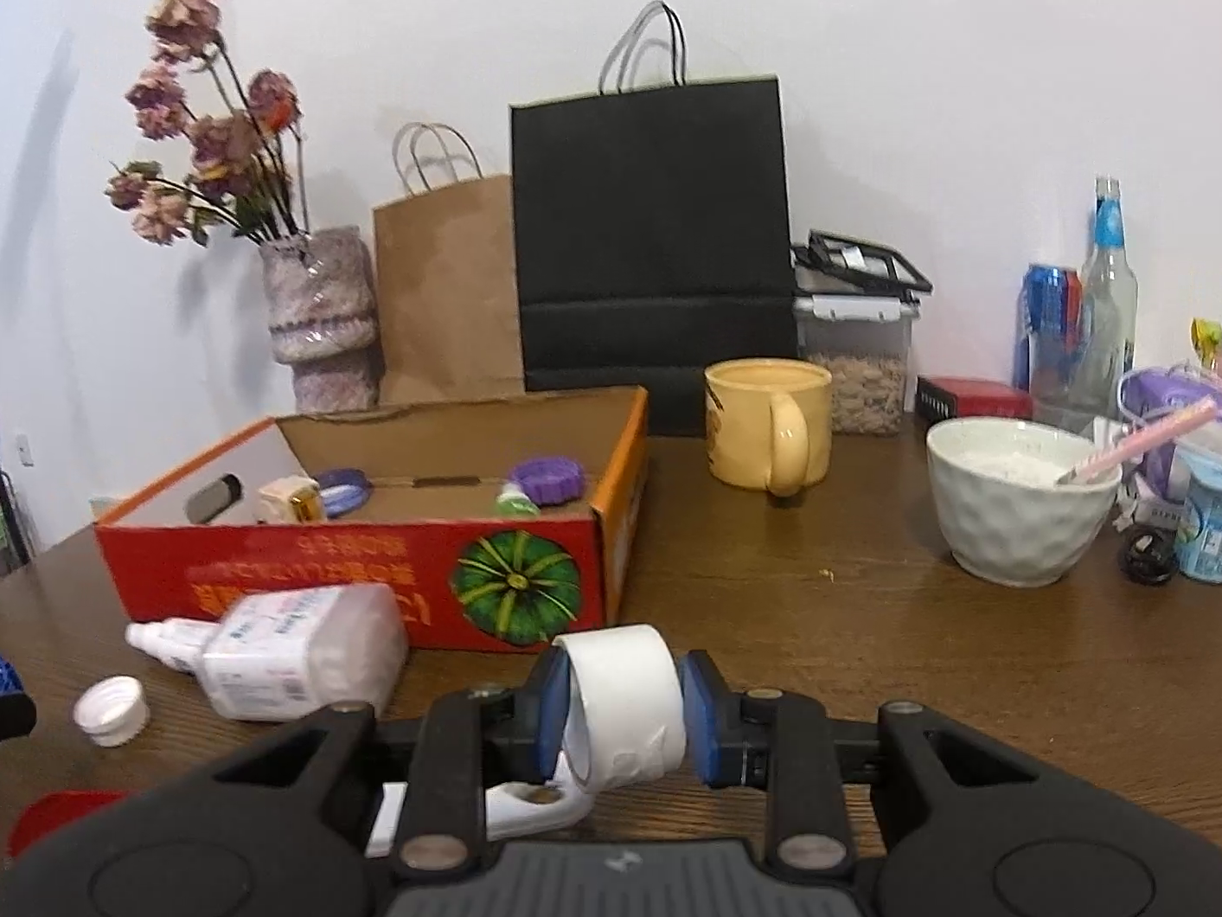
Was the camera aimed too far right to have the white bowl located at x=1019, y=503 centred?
no
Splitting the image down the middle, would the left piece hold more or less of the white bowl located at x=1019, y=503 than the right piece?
less
